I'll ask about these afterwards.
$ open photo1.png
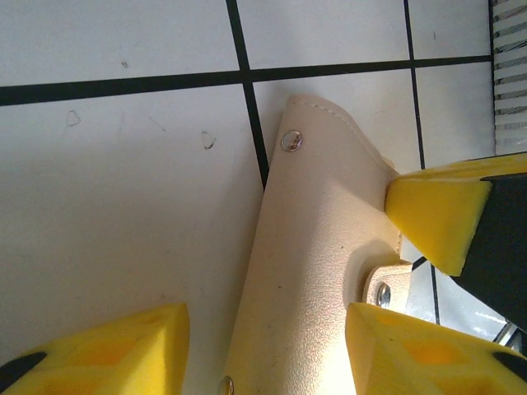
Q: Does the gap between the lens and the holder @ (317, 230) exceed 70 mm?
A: yep
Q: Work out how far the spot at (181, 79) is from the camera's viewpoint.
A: 91 mm
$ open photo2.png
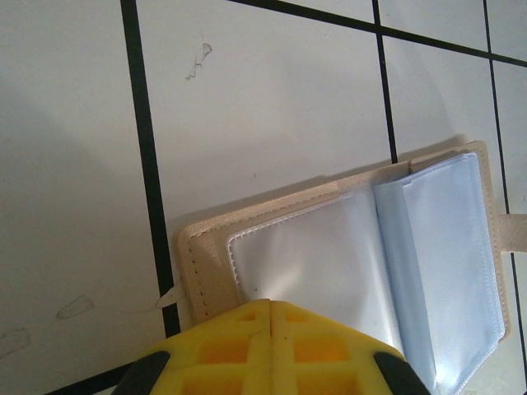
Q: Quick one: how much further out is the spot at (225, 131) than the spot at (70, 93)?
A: 21 mm
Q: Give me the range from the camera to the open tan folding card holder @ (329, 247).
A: 114 mm
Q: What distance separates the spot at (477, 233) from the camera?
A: 161 mm
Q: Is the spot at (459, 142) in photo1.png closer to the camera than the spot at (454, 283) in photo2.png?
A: nope
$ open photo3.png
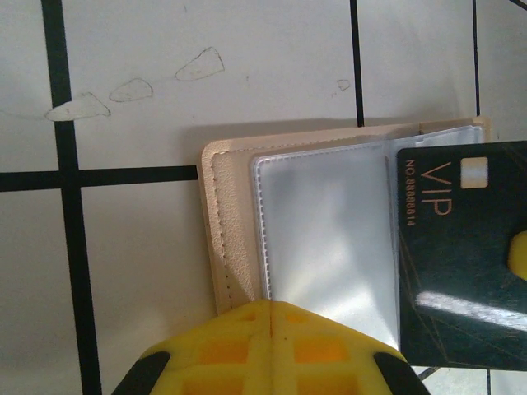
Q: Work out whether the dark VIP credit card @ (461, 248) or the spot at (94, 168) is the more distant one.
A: the dark VIP credit card @ (461, 248)
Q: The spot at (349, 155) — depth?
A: 113 mm
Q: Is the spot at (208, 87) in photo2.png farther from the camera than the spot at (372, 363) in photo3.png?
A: yep
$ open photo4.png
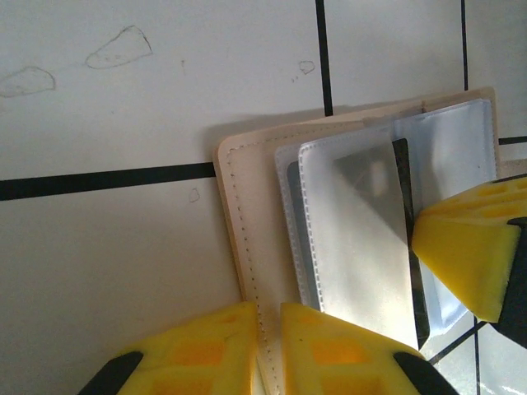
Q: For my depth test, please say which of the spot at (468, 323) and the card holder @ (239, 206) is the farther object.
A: the spot at (468, 323)
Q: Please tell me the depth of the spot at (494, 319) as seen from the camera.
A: 100 mm
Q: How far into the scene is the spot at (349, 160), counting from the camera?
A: 110 mm
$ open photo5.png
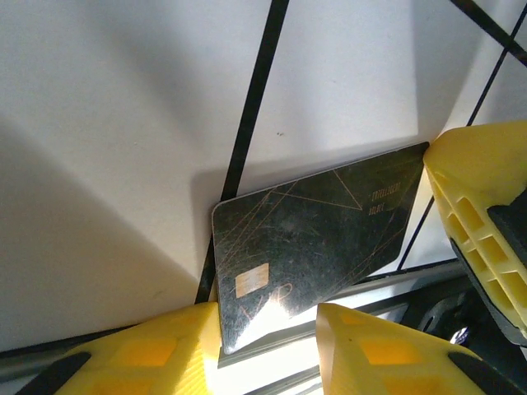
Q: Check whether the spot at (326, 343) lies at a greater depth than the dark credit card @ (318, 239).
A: nope
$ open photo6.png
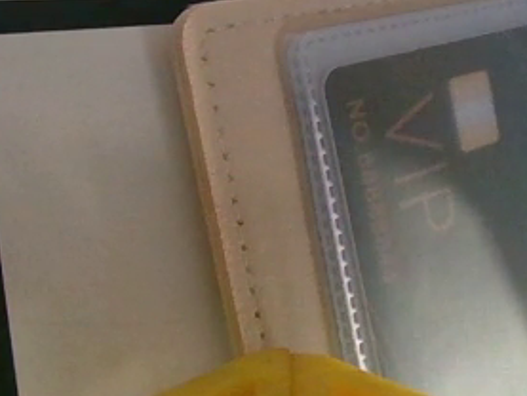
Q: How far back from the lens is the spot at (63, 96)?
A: 90 mm
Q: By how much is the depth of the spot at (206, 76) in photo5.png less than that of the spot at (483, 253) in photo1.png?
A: 38 mm
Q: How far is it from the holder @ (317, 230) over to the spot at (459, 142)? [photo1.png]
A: 143 mm
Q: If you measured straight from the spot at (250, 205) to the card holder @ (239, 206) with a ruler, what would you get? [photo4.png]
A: 4 mm
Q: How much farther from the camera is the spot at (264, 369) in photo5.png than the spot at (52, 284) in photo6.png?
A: 30 mm
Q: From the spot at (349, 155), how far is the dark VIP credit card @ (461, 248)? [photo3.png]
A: 56 mm
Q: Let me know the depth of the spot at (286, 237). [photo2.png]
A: 105 mm
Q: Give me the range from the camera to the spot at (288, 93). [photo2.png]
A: 108 mm
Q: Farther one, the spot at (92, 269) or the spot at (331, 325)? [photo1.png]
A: the spot at (331, 325)
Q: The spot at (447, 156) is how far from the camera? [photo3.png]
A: 118 mm
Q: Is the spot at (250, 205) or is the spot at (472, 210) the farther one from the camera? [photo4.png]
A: the spot at (472, 210)
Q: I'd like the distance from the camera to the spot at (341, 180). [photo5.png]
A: 97 mm
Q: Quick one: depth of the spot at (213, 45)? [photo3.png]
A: 92 mm
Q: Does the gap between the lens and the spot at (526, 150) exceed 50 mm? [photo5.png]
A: yep
